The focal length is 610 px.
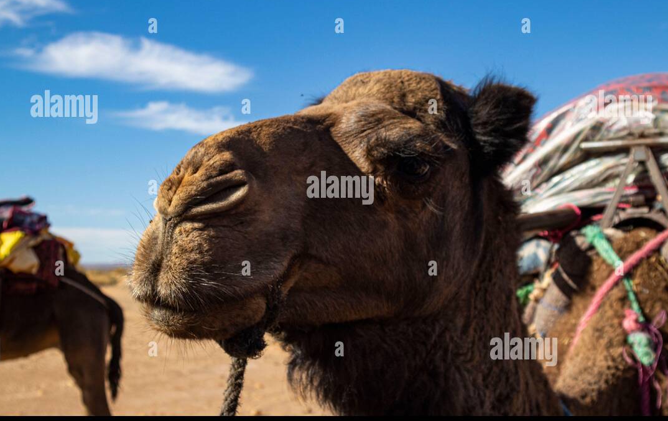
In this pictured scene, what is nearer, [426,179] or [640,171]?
[426,179]

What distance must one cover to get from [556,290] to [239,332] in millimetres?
2654

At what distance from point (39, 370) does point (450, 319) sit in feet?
39.5

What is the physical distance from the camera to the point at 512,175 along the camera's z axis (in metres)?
5.42

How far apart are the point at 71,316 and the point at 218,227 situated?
7.16m

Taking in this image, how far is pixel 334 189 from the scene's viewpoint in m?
2.35

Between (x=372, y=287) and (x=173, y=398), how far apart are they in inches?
317

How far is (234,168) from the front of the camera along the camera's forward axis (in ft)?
6.53

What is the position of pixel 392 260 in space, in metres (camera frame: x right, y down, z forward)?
(0.23, 0.20, 2.45)

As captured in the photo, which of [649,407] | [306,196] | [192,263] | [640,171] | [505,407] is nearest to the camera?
[192,263]

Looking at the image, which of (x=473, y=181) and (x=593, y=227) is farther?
(x=593, y=227)

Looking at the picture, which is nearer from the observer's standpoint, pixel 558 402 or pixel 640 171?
pixel 558 402

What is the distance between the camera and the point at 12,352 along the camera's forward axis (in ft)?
27.2

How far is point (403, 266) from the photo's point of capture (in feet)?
8.16

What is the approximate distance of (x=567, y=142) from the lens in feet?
15.8

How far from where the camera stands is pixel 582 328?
145 inches

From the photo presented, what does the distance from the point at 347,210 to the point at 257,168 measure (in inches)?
16.7

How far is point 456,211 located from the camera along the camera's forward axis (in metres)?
2.68

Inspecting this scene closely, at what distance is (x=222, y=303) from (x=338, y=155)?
0.83 metres

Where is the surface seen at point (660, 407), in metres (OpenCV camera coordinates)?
(1.89, 1.14, 3.51)

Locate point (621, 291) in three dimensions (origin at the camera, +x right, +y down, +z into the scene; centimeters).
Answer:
(177, 50, 372)

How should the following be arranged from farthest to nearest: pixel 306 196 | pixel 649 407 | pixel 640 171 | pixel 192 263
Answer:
pixel 640 171 → pixel 649 407 → pixel 306 196 → pixel 192 263

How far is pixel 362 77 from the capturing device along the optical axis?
9.96 ft
